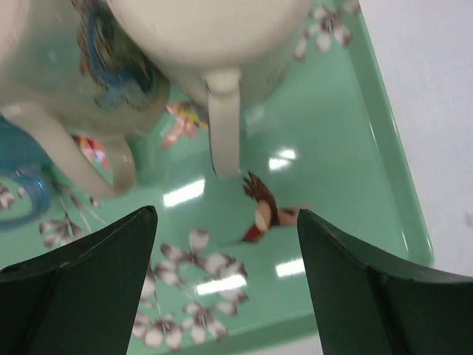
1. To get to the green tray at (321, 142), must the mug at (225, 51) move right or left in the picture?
right
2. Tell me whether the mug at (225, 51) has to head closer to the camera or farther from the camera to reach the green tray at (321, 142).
farther
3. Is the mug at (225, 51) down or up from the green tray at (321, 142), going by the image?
up
